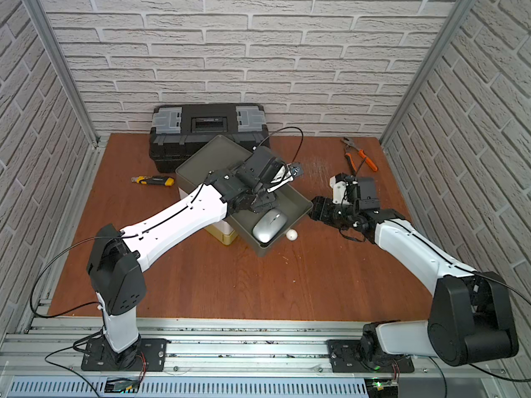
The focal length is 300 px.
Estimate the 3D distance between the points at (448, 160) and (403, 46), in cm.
37.9
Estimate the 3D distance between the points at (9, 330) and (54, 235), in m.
0.291
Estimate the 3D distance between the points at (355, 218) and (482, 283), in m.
0.244
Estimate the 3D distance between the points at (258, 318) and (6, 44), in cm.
96.0
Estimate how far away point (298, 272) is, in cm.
89.6
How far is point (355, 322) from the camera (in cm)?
81.5
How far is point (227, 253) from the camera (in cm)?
93.5
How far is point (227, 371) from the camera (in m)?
0.741
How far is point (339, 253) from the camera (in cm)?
93.6
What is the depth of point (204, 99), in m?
1.126
